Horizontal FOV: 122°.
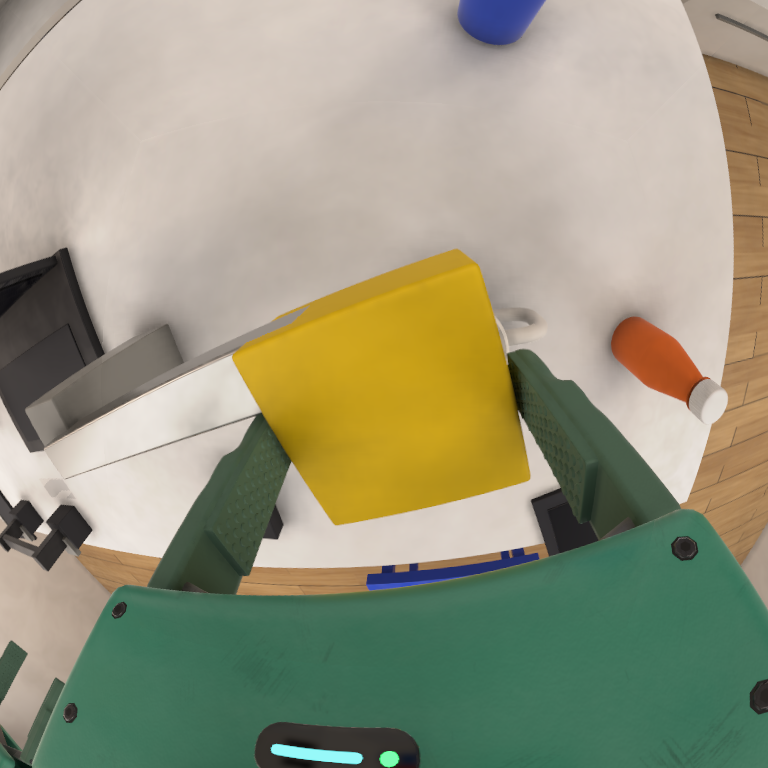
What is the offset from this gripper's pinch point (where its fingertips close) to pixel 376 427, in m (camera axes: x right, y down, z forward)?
(-0.007, 0.008, -0.018)

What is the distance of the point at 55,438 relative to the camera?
0.184 metres

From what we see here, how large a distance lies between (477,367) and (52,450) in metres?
0.280

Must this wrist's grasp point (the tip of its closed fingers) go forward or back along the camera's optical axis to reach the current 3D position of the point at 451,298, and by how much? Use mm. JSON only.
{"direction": "back", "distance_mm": 41}

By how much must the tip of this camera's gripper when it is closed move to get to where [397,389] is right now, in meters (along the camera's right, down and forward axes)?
(0.000, -0.005, -0.026)

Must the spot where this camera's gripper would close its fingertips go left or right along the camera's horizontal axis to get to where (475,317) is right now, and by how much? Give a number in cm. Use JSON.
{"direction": "right", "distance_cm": 2.4}

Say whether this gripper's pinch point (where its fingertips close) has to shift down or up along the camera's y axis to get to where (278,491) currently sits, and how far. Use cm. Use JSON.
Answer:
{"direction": "down", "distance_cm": 3.3}

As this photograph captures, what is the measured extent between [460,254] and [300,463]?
10.1 cm

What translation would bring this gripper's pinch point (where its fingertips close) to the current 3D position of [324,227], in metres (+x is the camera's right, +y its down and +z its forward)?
(-0.052, -0.133, 0.123)

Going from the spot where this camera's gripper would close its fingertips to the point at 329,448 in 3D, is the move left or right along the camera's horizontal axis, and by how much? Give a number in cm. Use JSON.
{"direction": "left", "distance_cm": 2.5}

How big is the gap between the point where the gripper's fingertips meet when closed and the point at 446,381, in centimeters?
3.4

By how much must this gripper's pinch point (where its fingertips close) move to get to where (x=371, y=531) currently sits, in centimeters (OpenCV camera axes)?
(-2.0, 17.6, 27.6)

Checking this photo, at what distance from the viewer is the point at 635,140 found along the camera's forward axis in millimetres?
203

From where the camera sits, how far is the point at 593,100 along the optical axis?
0.195 meters

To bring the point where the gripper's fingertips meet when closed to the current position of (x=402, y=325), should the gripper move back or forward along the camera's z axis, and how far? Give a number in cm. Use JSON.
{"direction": "back", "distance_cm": 3.6}

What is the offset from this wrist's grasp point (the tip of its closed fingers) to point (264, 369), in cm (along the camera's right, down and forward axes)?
(-4.6, -1.2, -2.5)

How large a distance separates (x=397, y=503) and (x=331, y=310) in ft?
0.272

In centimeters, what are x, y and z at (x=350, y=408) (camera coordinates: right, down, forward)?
(-1.2, 0.9, 12.5)

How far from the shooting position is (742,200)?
70.7 cm

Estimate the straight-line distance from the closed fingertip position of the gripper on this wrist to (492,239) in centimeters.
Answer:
18.7
